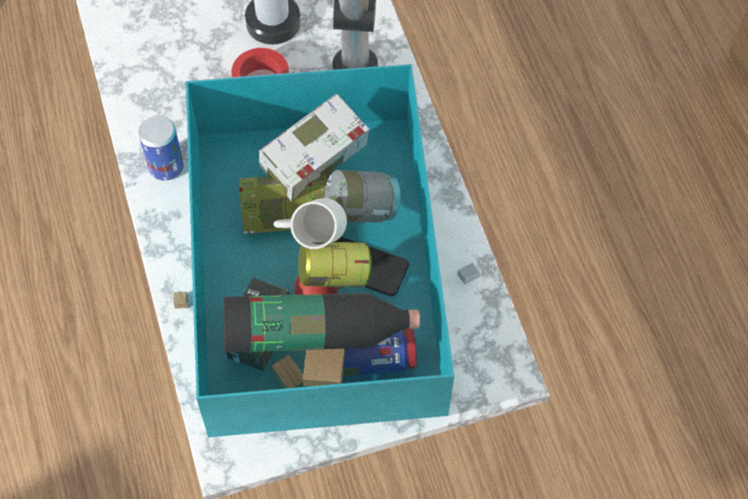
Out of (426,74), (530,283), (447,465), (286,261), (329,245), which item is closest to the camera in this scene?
(329,245)

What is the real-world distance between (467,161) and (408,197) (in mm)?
976

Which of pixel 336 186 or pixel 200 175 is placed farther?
pixel 200 175

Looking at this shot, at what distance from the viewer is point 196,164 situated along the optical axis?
232.7cm

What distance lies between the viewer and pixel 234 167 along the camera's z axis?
2393 millimetres

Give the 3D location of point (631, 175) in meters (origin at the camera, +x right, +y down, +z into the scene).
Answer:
(0.654, -0.187, 3.298)

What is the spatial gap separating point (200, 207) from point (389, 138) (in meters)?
0.377

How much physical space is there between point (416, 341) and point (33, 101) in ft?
5.280

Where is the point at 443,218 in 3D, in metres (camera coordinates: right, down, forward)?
(0.126, -0.056, 2.347)

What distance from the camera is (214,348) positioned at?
221.9cm

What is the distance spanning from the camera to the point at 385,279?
7.463 ft

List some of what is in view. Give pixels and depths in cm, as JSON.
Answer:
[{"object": "jar", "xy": [365, 195], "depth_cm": 220.5}, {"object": "can", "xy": [335, 265], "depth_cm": 213.6}]

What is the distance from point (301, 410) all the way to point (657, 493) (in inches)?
45.17

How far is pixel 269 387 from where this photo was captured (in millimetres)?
2186

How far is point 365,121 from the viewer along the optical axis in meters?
2.438

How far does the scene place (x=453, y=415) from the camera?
216.6 cm

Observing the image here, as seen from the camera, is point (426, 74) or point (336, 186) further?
point (426, 74)

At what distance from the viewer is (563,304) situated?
3.124 metres
